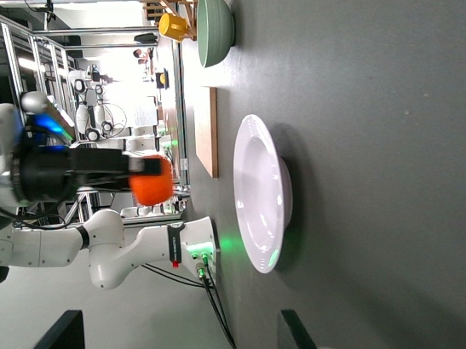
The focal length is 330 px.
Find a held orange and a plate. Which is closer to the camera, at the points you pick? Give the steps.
Held orange: at (152, 180), depth ≈ 37.3 cm
Plate: at (261, 195), depth ≈ 50.3 cm
Comparison: 37.3 < 50.3
Answer: held orange
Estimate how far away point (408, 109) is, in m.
0.22
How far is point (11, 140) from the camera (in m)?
0.36
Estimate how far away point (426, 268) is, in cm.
21.4
